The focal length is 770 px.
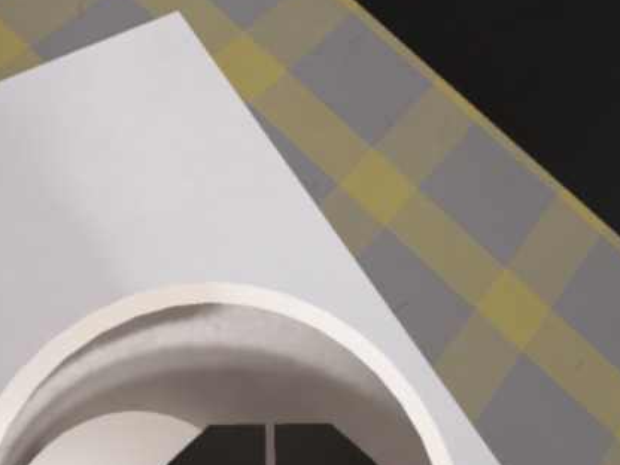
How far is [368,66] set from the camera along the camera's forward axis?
0.26m

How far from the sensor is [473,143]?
26.4 cm

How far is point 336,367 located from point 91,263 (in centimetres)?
10.6

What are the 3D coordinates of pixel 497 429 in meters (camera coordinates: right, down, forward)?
(0.054, 0.057, 0.226)

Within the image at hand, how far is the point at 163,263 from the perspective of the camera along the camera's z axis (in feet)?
0.69

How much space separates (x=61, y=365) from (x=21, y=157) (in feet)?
0.40

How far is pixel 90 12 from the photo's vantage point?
0.765 ft

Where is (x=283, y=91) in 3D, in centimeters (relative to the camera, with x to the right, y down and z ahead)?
(-0.8, -4.5, 24.6)

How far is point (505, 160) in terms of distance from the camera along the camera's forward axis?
0.27 meters

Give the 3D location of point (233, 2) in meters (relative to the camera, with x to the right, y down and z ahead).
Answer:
(-0.025, -0.076, 0.253)

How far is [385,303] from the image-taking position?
9.01 inches

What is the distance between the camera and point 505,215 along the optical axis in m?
0.26

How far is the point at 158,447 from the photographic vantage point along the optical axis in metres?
0.19

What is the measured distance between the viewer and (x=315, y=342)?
0.380 ft
